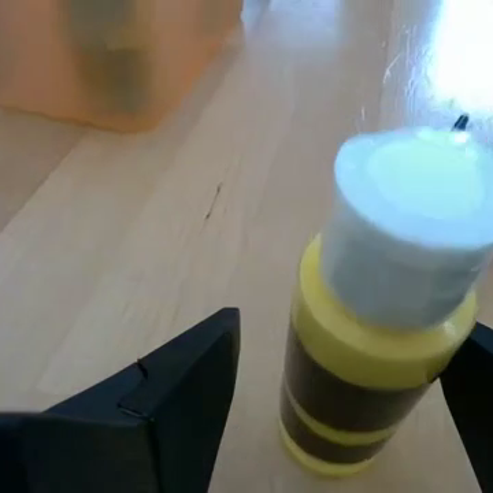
Relative to the jaws and in their own frame, the yellow paint bottle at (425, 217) is 7mm to the right, 40mm up and 41mm back.
The end effector points straight at the white cap at (429, 189) after shifting 8mm to the right and 43mm up.
The distance from the camera to the white cap at (429, 189) comes out to 60mm.
